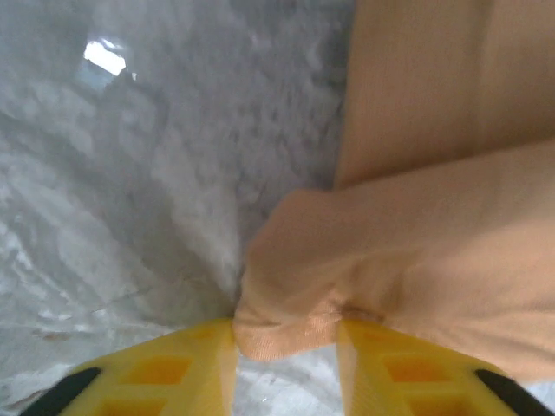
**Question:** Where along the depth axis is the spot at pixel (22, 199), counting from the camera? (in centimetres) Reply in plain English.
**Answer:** Its depth is about 6 cm.

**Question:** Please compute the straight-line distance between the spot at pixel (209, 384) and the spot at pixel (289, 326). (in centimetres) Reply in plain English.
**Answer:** About 3 cm apart.

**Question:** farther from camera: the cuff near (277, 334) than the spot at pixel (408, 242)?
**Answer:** yep

